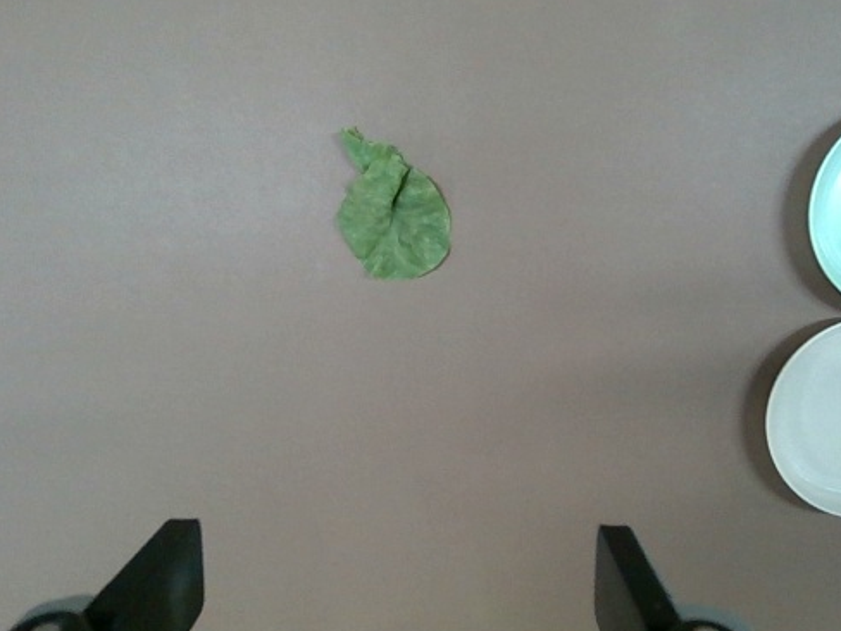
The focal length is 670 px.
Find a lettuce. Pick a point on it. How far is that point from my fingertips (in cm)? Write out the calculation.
Where the fingertips would meet: at (401, 558), depth ~ 16.4 cm
Lettuce: at (393, 214), depth ~ 63.1 cm
Forward = object depth - fingertip depth = 63.1 - 16.4 = 46.7 cm
Right of the fingertips ~ -3.6 cm
Down from the fingertips ~ -14.8 cm
Distance = sqrt(forward**2 + right**2 + down**2) = sqrt(46.7**2 + (-3.6)**2 + (-14.8)**2) = 49.1 cm
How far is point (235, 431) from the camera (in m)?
0.666
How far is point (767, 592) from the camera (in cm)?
67.4
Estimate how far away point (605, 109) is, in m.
0.617
